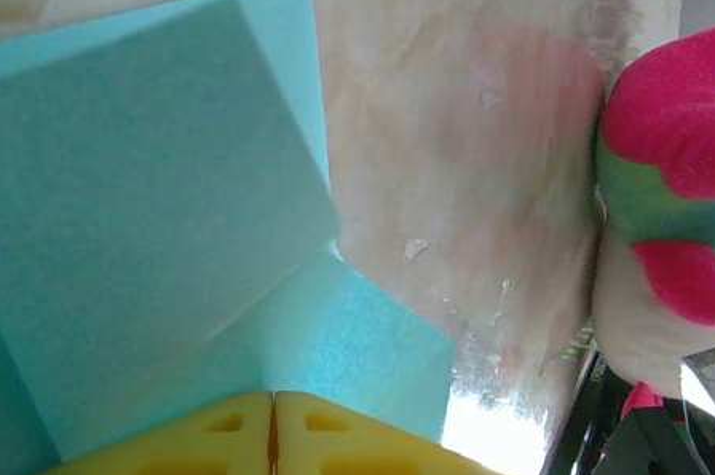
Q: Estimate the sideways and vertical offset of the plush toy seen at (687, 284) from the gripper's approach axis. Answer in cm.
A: To line the gripper up with the plush toy seen at (687, 284) in its own frame, it should move 18.4 cm right and 8.5 cm down.
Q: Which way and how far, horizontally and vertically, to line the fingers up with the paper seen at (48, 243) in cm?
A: To aim the arm at the paper seen at (48, 243), jog it 2.3 cm left and 3.9 cm up.
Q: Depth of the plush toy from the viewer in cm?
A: The camera is separated from the plush toy by 27.5 cm.
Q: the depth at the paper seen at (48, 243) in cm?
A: The paper seen at (48, 243) is at a depth of 6.5 cm.
